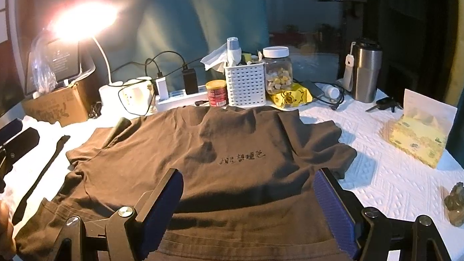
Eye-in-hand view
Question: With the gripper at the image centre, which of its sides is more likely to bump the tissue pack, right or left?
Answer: Right.

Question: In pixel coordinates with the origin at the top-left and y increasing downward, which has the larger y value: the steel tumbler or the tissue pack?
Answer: The tissue pack.

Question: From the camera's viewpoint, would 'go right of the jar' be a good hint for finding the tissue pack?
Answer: Yes.

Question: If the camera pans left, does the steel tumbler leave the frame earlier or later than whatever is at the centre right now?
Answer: Earlier.

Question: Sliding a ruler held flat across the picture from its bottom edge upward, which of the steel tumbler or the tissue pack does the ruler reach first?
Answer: The tissue pack.

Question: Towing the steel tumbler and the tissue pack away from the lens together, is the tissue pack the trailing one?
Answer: Yes.

